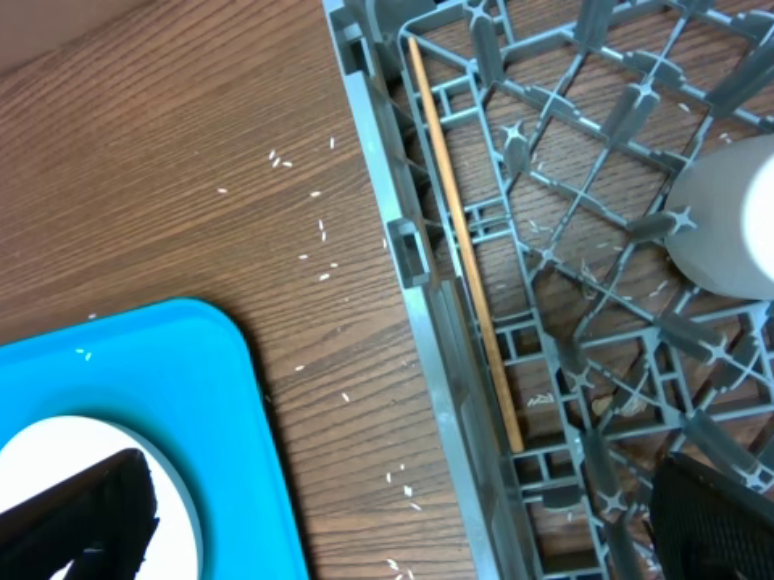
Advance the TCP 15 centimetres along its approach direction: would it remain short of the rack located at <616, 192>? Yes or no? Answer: yes
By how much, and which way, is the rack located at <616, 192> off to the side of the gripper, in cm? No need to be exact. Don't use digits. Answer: twelve centimetres right
